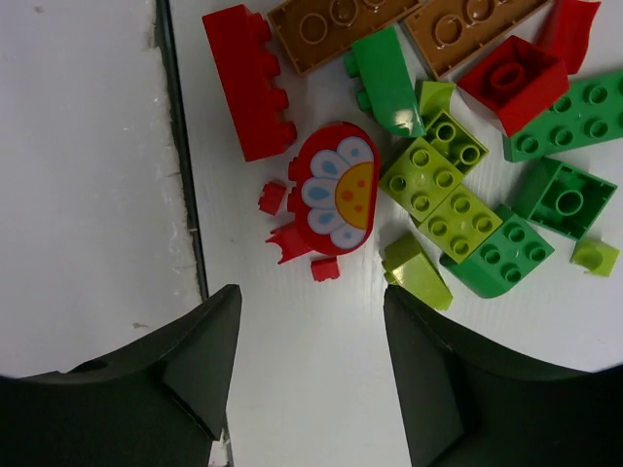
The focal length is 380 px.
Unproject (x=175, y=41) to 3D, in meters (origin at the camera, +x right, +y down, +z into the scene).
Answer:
(-0.072, -0.099, 0.192)

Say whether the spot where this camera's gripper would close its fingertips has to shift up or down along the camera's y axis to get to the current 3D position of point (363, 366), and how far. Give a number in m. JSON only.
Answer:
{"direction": "down", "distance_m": 0.063}

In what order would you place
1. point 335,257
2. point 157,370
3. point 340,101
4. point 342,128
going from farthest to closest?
point 335,257, point 340,101, point 342,128, point 157,370

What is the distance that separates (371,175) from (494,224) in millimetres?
69

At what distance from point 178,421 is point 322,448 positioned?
23.1 centimetres

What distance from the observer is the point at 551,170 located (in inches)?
7.22

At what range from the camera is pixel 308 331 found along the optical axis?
24.5cm

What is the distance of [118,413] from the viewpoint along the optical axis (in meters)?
0.06

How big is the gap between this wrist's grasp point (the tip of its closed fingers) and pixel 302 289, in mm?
87

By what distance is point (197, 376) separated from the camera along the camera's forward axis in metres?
0.09

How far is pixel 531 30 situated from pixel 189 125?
0.18 m

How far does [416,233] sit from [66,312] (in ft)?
0.74

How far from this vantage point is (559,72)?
156mm

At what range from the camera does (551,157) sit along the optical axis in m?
0.20

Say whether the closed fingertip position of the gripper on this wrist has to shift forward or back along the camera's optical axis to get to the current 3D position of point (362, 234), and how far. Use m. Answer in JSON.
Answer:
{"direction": "forward", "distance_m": 0.040}

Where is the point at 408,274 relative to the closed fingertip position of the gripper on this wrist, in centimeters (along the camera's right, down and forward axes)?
(4.8, -0.3, 4.6)

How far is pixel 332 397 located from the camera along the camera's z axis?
0.862 feet

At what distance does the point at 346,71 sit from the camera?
192 mm

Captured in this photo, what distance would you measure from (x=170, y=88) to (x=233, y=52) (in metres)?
0.05

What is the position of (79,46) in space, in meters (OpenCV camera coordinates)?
(-0.119, -0.096, 0.188)

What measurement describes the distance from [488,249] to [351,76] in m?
0.11

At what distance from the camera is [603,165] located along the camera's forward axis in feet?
0.65

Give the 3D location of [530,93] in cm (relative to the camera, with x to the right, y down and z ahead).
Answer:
(8.9, -6.1, 16.0)

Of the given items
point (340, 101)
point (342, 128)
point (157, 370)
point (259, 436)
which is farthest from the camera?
point (259, 436)

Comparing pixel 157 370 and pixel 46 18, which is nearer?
pixel 157 370

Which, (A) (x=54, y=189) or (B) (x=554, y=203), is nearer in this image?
(B) (x=554, y=203)

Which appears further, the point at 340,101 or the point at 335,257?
the point at 335,257
